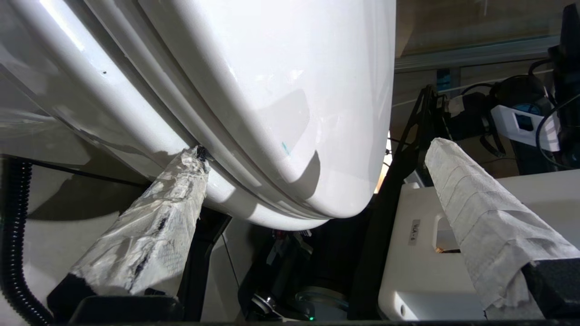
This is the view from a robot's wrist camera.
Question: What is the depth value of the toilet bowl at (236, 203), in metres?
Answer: Roughly 0.157 metres.

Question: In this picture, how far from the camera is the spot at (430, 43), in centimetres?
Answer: The camera is 126.8 centimetres from the spot at (430, 43).

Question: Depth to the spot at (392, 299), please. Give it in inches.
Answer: 12.6 inches.

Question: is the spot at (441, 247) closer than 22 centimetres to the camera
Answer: No.

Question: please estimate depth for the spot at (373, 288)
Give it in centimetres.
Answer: The camera is 34.0 centimetres from the spot at (373, 288).

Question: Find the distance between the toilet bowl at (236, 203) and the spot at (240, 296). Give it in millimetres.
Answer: It comes to 325 millimetres.

